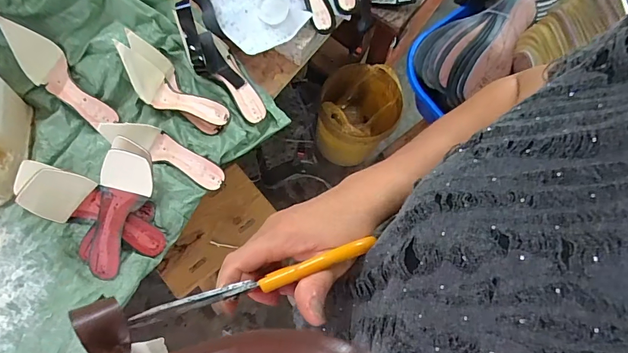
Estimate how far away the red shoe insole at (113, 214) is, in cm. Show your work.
Edges: (135, 144), (100, 279)
True size ≈ 23.1 cm
Apparent size = √((135 − 100)² + (279 − 144)²) = 139 px
Focal length ≈ 390 px
Depth = focal length × true size / apparent size = 390 × 23.1 / 139 = 64.8 cm
